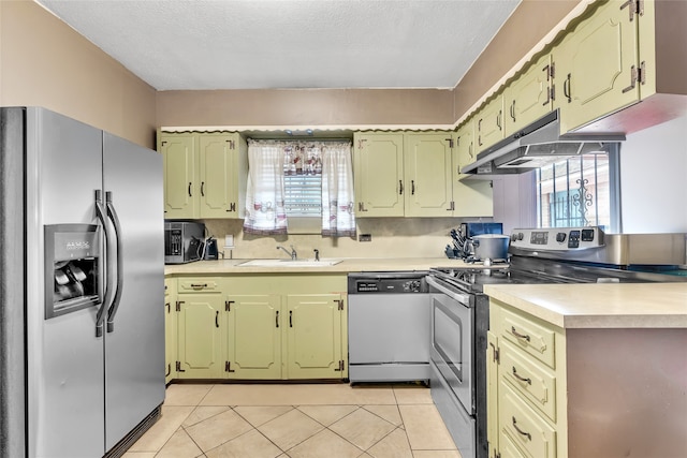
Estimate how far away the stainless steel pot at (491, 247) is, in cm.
242.0
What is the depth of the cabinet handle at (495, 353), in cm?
136.4
